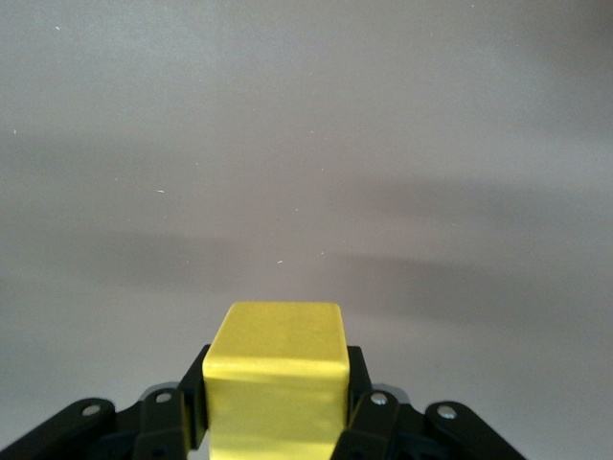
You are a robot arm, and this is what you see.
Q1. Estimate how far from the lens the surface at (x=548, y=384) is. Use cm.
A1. 37.2 centimeters

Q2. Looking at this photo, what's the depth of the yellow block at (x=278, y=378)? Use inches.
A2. 4.9 inches

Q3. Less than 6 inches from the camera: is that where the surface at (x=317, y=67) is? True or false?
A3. False

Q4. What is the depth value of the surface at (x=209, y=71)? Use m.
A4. 0.293 meters

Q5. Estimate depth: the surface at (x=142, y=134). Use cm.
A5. 31.2 centimeters

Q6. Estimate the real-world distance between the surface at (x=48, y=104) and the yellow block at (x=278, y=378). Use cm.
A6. 31.8 centimeters

